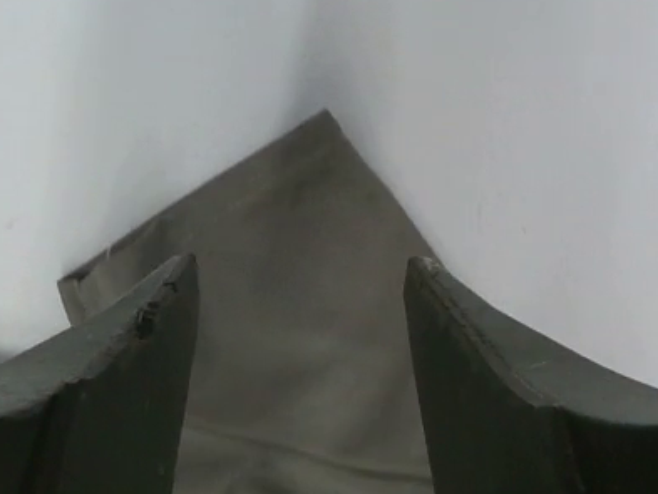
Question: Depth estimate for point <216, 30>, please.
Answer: Around 26.7 cm

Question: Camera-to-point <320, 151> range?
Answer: Around 26.7 cm

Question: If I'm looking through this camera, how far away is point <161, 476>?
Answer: Around 11.6 cm

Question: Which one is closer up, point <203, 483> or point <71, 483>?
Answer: Point <71, 483>

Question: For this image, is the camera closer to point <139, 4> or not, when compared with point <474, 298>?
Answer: No

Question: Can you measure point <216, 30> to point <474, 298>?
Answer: Around 19.4 cm

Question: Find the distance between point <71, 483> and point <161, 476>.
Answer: Around 4.6 cm

